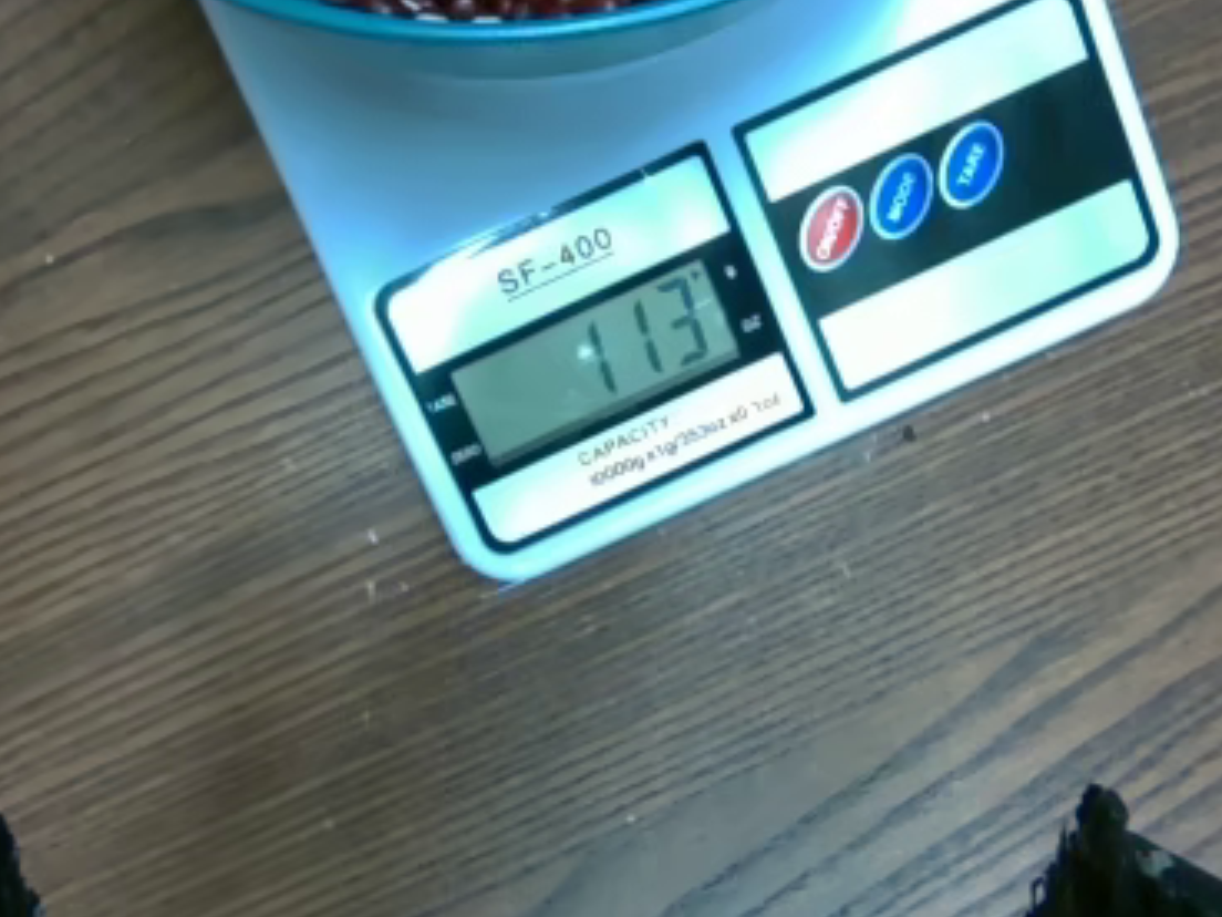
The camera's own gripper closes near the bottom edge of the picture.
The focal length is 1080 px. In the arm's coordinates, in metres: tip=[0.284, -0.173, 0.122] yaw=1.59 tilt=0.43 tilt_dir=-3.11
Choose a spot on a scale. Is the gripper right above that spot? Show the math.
Scale: at (689, 254)
Spot straight below the gripper: (553, 641)
Offset right in the image ~ 0.024 m
Offset up in the image ~ 0.077 m
Image right, in the arm's axes = (cos(yaw), sin(yaw)) = (cos(1.59), sin(1.59)) = (-0.019, 1.000)
Image up, in the arm's axes = (-sin(yaw), cos(yaw)) = (-1.000, -0.019)
Move = offset right * image right + offset up * image up = 0.024 * (-0.019, 1.000) + 0.077 * (-1.000, -0.019) = (-0.077, 0.023) m
Target = tip + move = (0.284, -0.173) + (-0.077, 0.023) = (0.207, -0.150) m
Distance to move = sqrt((-0.077)**2 + 0.023**2) = 0.080 m
Lined up (within 0.02 m)? 0.080 >= 0.02, so no
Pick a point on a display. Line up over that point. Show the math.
Display: at (629, 347)
Spot straight below the gripper: (553, 641)
Offset right in the image ~ 0.013 m
Offset up in the image ~ 0.060 m
Image right, in the arm's axes = (cos(yaw), sin(yaw)) = (cos(1.59), sin(1.59)) = (-0.019, 1.000)
Image up, in the arm's axes = (-sin(yaw), cos(yaw)) = (-1.000, -0.019)
Move = offset right * image right + offset up * image up = 0.013 * (-0.019, 1.000) + 0.060 * (-1.000, -0.019) = (-0.060, 0.012) m
Target = tip + move = (0.284, -0.173) + (-0.060, 0.012) = (0.224, -0.161) m
Distance to move = sqrt((-0.060)**2 + 0.012**2) = 0.061 m
Lined up before the move (within 0.02 m)? 0.061 >= 0.02, so no
